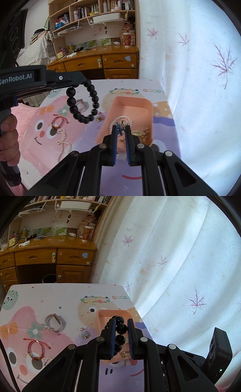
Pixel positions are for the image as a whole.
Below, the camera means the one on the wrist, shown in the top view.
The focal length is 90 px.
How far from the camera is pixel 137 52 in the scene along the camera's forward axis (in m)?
0.728

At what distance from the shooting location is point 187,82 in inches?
6.73

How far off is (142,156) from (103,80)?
47.2 cm

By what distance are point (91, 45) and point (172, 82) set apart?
53.45 inches

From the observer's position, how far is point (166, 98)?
36.1cm

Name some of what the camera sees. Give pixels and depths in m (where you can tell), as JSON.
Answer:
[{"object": "tray", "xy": [132, 104], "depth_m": 0.327}, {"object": "pearl bracelet", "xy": [112, 122]}, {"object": "small blue-and-gold earring", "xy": [119, 126]}, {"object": "pearl necklace", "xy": [63, 143]}]

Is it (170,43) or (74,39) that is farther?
(74,39)

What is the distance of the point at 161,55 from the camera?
406mm

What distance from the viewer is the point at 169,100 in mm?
332

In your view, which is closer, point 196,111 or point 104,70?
point 196,111

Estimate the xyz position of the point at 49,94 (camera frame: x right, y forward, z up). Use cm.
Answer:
(-45.7, 45.8, 6.2)

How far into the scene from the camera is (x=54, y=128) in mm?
283

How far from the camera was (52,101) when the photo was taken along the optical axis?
0.403 m

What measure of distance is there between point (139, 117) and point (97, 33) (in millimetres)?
1353

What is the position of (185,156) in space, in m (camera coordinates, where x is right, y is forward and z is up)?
(0.171, 0.170, -0.141)

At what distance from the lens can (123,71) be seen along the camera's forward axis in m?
0.880

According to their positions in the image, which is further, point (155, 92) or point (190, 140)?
point (155, 92)

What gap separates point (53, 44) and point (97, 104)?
1.481 metres
